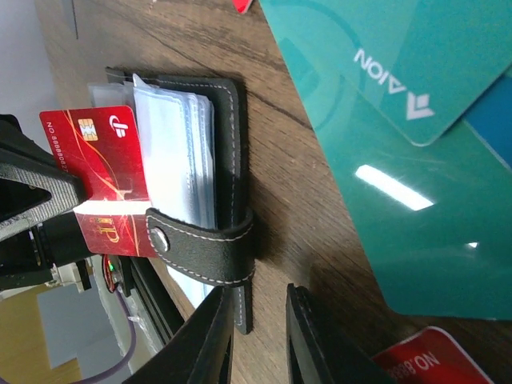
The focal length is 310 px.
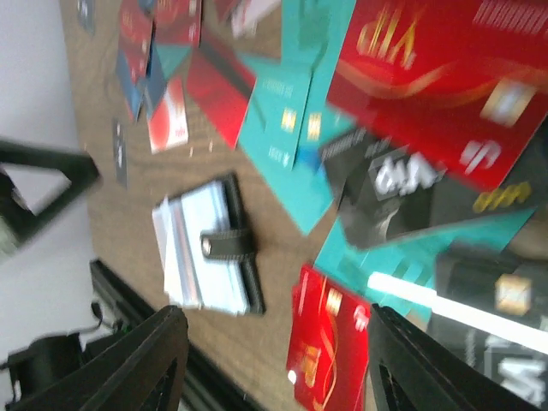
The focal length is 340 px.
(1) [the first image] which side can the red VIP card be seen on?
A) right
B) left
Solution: B
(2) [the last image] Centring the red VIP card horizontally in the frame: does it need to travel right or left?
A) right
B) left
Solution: B
